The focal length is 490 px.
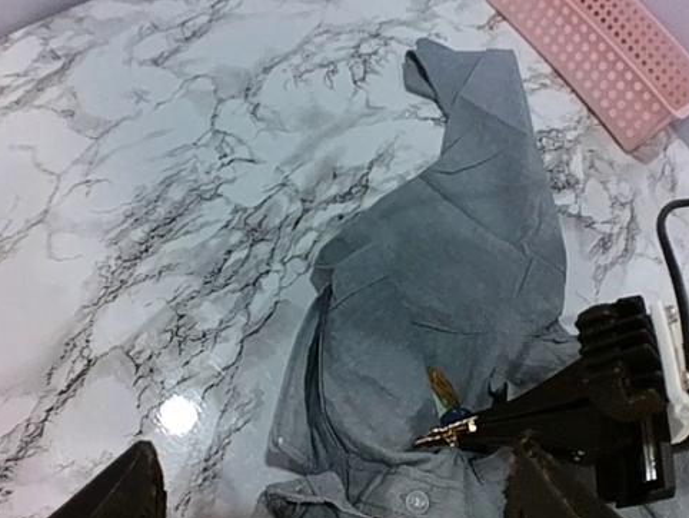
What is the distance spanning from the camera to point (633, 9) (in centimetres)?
54.6

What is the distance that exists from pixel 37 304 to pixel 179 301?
3.68 inches

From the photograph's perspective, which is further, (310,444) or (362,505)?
(310,444)

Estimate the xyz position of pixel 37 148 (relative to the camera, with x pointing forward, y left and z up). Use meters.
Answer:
(0.306, 0.227, 0.079)

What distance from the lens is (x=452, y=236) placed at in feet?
1.20

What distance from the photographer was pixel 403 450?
0.23 metres

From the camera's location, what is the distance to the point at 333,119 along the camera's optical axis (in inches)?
15.33

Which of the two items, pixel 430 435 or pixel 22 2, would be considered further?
pixel 22 2

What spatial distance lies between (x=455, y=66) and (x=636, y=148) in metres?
0.25

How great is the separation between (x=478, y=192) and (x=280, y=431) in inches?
9.46

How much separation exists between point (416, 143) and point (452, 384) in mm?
202

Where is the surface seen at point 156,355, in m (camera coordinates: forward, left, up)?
(0.276, 0.112, -0.059)

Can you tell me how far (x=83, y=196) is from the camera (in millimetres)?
302

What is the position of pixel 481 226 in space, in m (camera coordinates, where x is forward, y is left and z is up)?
(0.375, -0.108, 0.025)

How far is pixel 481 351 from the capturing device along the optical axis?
0.33 metres

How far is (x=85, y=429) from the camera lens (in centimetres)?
24.4

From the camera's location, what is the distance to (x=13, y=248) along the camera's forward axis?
0.27 metres

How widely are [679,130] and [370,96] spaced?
1.716ft

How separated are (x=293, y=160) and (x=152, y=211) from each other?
113 mm

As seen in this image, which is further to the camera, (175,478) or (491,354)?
(491,354)

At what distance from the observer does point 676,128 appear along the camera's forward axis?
60.6cm

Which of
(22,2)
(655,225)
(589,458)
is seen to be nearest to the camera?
(589,458)

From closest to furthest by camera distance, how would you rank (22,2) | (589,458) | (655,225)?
1. (589,458)
2. (22,2)
3. (655,225)
